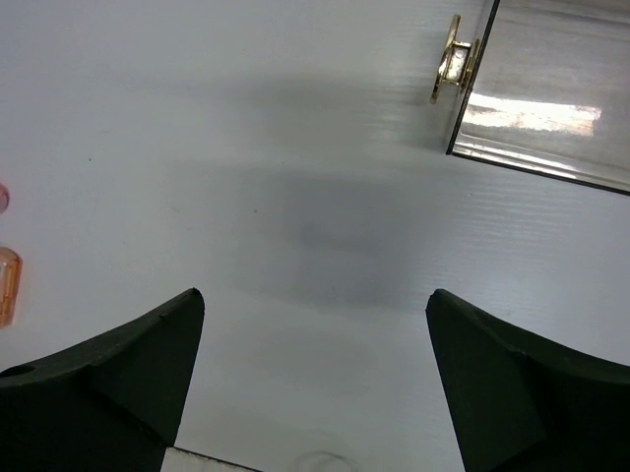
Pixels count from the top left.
[request] Gripper aimed at the gold latch at (453, 59), within 50 millimeters? Return a boolean.
[reply] false
[request] how far in front of the tool tip is the gold latch at (453, 59), along the approach
I need it in millimeters. No need to be exact.
[reply] 100 millimeters
